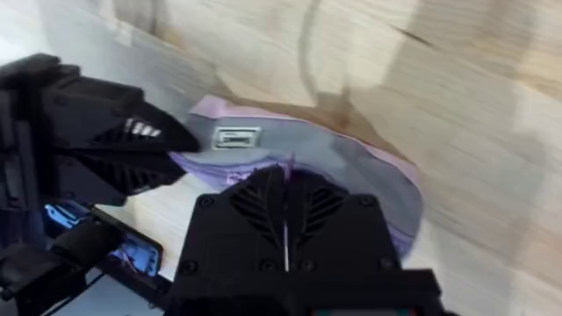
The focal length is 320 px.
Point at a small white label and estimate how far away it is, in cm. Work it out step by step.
Position in the image: (233, 137)
Endpoints: (213, 138), (257, 138)
Span in pixels = 257 − 213 = 44 px
Real span ≈ 3.8 cm
Depth = focal length × real span ÷ span in pixels = 320 × 3.8 ÷ 44 = 27.6 cm
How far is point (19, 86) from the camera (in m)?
0.200
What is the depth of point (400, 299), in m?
0.094
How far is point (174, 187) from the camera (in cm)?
38.9
